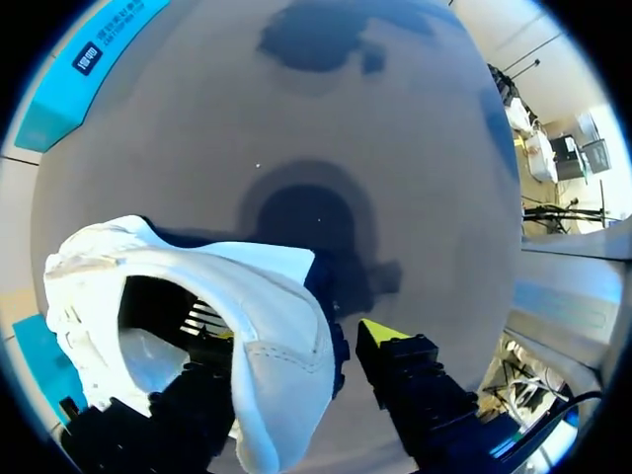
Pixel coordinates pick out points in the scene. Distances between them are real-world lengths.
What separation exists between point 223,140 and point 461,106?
0.248m

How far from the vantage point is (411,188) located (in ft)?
0.497

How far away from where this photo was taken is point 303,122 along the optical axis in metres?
0.144

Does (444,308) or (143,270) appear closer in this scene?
(143,270)

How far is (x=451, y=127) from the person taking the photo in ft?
0.500

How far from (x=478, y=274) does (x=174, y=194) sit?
288mm

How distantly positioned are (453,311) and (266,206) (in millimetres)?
191

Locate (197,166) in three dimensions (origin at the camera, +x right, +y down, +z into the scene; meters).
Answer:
(-0.093, -0.060, 0.140)

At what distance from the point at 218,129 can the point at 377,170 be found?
13.2 cm

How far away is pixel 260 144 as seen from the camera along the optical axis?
14.3 cm

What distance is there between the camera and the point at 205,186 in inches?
5.57

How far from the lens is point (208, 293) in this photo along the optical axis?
0.063m

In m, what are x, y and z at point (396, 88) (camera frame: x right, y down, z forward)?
(0.078, -0.146, 0.148)

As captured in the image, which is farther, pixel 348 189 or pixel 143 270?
pixel 348 189

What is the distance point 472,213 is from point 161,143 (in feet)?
0.975

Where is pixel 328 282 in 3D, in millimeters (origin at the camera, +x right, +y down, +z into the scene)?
(10, 29, 147)

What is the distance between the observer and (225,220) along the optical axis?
5.66 inches

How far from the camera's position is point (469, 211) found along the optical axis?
0.513 ft

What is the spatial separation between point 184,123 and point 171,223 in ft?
0.296

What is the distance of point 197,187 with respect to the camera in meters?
0.141
